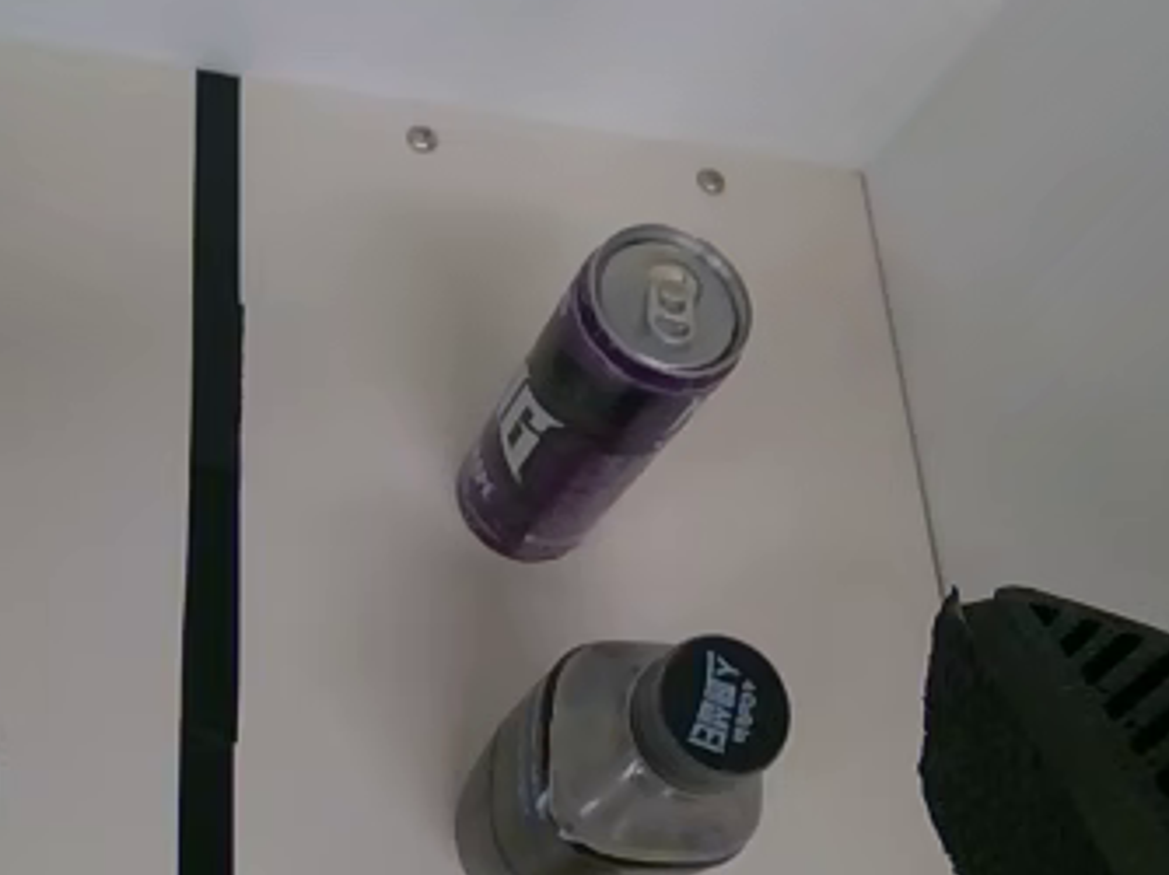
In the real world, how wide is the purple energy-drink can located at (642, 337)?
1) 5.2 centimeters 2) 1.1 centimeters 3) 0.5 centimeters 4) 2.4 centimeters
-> 1
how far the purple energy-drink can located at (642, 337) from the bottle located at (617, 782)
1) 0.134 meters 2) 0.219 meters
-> 1
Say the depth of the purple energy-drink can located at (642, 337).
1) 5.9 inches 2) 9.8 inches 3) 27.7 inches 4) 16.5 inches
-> 4
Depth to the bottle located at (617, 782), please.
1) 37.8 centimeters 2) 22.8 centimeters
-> 1
